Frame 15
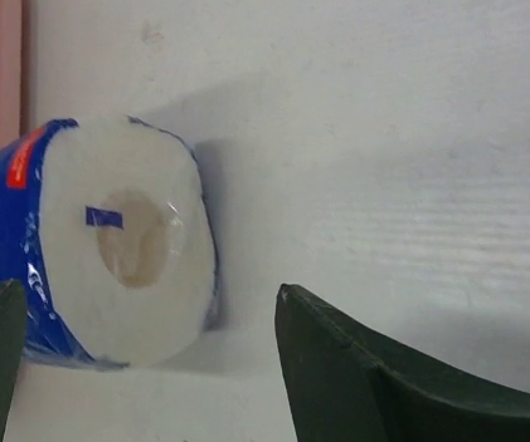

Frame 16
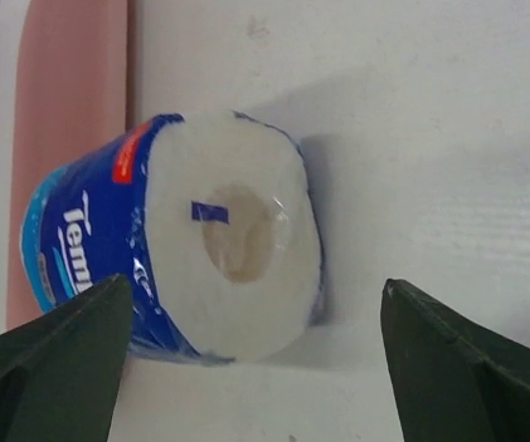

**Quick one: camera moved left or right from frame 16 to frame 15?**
right

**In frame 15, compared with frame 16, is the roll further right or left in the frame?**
left

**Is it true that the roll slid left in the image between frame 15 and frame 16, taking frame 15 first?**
no

